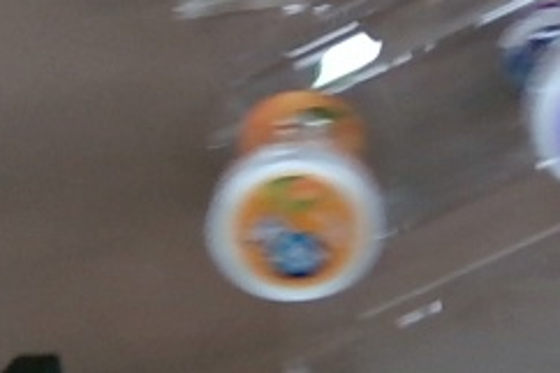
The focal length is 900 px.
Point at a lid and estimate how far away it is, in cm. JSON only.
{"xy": [295, 225], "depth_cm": 30.7}
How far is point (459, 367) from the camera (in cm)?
50.4
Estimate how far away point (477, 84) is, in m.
0.47
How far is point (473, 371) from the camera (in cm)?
50.0
